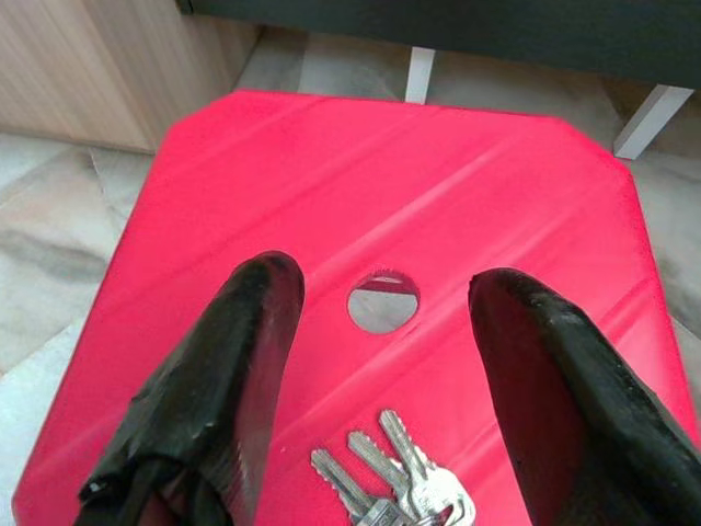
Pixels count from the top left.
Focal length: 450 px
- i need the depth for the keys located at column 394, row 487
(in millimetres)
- 155 mm
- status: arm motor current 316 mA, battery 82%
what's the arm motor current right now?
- the arm motor current is 316 mA.
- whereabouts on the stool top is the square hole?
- near the middle, but it's round
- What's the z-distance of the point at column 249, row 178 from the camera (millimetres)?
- 228 mm
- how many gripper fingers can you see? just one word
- two
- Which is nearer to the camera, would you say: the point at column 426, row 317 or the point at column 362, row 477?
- the point at column 362, row 477
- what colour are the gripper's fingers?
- black
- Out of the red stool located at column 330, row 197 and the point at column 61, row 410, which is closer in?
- the point at column 61, row 410
